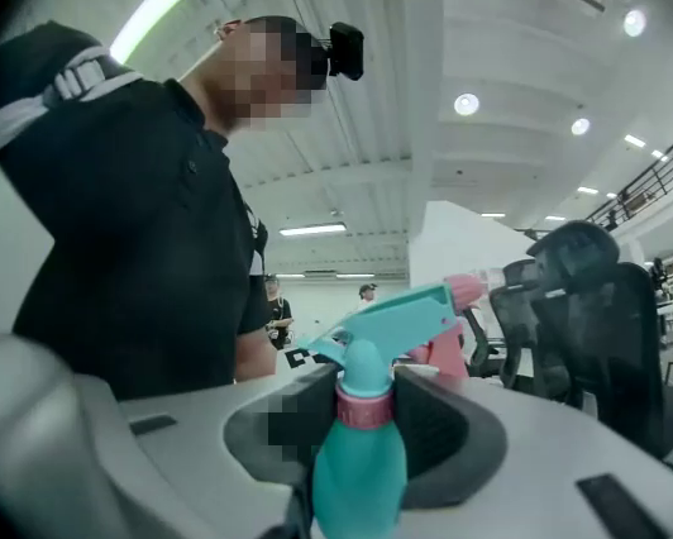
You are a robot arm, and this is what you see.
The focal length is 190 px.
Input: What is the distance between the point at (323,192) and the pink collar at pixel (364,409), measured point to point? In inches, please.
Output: 112.7 in
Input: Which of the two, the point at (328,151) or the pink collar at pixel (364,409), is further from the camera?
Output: the point at (328,151)
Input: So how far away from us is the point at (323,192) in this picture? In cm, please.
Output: 267.9 cm
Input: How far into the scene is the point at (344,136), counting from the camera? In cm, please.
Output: 173.4 cm
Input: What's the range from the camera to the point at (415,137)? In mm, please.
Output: 1409 mm
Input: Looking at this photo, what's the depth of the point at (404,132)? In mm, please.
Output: 1571 mm
